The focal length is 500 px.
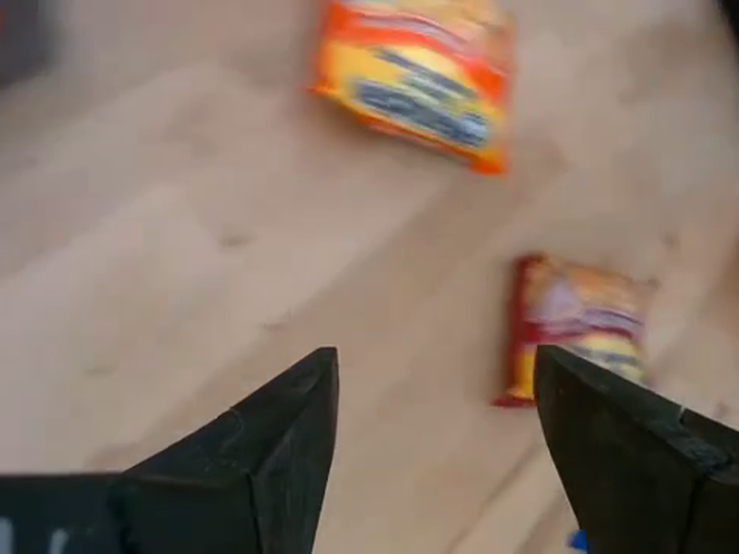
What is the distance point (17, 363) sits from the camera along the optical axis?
23.0 cm

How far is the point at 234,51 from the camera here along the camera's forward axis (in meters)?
0.275

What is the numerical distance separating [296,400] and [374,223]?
0.239 metres

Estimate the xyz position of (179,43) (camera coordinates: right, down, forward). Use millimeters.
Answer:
(-98, -121, 264)

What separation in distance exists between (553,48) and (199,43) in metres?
0.261

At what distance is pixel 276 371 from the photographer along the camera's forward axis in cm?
28.0

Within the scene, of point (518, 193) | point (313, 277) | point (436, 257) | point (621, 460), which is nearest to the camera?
point (621, 460)

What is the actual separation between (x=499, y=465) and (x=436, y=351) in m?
0.098

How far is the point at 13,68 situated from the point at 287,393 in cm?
24.3

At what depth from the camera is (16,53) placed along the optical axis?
234 millimetres

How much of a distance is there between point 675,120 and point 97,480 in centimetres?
52.3

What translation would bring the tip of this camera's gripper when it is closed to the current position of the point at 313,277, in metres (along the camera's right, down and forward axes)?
(-0.048, -0.020, 0.182)

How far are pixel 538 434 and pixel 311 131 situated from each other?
0.263 m

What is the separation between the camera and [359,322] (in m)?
0.302

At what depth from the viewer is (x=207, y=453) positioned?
0.199 feet

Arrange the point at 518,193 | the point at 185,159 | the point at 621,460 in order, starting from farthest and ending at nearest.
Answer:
the point at 518,193
the point at 185,159
the point at 621,460

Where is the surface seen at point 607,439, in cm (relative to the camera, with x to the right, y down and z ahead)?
(3.6, 2.4, 7.3)

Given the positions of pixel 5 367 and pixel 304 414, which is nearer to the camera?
pixel 304 414

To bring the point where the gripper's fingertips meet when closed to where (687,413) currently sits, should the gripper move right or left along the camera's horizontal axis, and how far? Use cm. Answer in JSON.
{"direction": "right", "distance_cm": 3.0}

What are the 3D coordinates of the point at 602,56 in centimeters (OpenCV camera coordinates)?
(19.2, -18.1, 39.9)

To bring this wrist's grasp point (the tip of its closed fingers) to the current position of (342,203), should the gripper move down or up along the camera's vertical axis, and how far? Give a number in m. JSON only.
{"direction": "up", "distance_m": 0.064}

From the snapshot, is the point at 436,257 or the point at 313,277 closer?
the point at 313,277

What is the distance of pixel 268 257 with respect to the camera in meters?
0.280

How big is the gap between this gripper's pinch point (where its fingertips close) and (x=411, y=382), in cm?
21.3

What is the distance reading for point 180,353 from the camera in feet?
0.850

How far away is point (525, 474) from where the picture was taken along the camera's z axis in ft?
1.158

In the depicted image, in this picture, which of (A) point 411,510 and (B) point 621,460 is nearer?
(B) point 621,460
